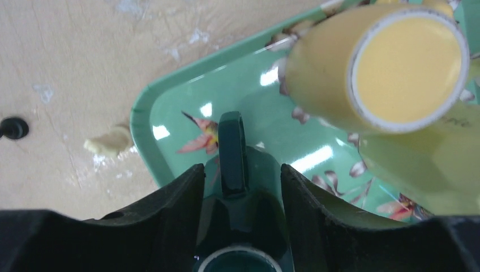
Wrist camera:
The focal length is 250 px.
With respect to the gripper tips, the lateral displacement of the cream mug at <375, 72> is 6 cm to the right.
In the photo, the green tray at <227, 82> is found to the left of the gripper.
